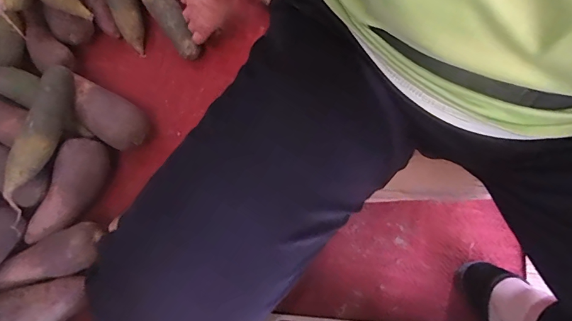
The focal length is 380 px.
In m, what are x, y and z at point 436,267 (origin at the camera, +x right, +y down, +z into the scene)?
(0.244, 0.174, 0.626)

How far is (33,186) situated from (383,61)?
1.877 feet

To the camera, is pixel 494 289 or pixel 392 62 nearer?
pixel 392 62

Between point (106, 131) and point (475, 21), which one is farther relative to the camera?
point (106, 131)

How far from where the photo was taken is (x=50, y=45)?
0.655 meters

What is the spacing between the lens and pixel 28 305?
0.522m

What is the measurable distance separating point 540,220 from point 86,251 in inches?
23.06

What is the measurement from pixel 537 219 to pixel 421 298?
252 millimetres

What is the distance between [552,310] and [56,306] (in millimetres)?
640

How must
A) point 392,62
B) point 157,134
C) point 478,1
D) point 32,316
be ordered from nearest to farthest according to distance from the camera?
point 478,1
point 392,62
point 32,316
point 157,134

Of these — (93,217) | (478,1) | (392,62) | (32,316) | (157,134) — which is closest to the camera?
(478,1)

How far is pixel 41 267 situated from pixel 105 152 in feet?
0.643

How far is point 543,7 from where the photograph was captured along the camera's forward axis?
0.647 ft

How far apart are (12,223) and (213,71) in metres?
0.411

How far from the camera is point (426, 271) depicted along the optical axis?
62.5cm

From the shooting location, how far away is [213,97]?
27.36 inches

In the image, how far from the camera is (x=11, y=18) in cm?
62.1

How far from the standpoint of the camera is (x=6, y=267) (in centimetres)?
54.5

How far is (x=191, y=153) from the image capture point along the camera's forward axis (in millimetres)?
267

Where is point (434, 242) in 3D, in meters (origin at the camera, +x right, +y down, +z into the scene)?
(0.246, 0.137, 0.639)

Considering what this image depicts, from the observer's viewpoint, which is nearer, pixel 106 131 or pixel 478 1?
pixel 478 1

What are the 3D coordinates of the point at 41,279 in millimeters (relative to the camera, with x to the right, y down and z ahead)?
(-364, 177, 543)

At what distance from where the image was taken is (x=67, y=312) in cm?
54.1
